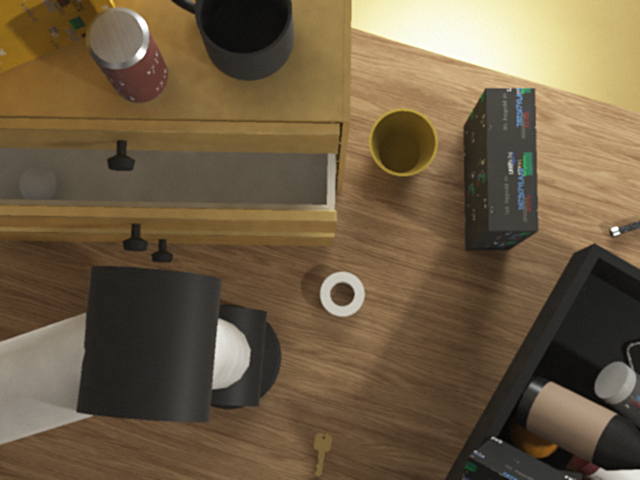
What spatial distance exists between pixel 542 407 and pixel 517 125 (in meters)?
0.329

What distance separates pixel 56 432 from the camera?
4.987 feet

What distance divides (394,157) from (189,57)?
486 millimetres

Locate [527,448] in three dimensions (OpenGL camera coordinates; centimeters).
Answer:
(25.3, -25.5, -145.8)

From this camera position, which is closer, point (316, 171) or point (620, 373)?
point (316, 171)

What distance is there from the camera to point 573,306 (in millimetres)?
1535

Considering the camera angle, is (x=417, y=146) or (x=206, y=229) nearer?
(x=206, y=229)

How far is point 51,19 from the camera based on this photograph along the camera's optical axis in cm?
105.1

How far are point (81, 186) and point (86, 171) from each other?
0.018 metres

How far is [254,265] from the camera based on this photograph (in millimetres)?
1544

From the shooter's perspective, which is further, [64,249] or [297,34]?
[64,249]

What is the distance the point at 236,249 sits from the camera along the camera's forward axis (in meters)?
1.546

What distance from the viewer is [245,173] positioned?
1.330 meters

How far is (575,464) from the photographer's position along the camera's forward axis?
1456 millimetres

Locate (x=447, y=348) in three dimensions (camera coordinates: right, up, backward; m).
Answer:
(0.163, -0.139, -1.532)

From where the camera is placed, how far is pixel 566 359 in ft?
5.011

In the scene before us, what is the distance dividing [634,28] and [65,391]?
5.571 feet
